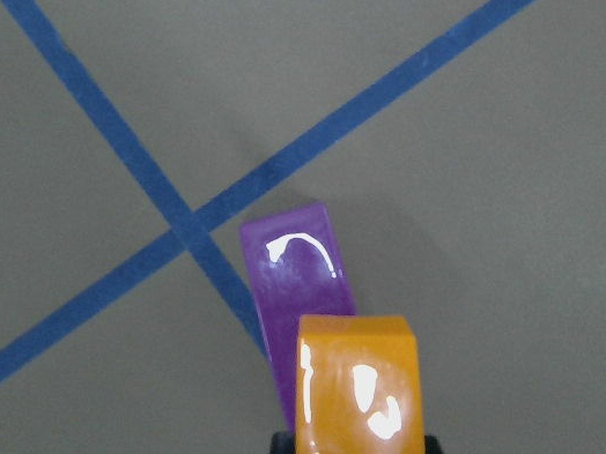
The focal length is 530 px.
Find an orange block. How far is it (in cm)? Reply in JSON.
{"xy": [360, 407], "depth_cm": 13.4}
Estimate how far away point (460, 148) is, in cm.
20.1
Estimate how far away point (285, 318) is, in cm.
17.5
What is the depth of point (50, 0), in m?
0.198
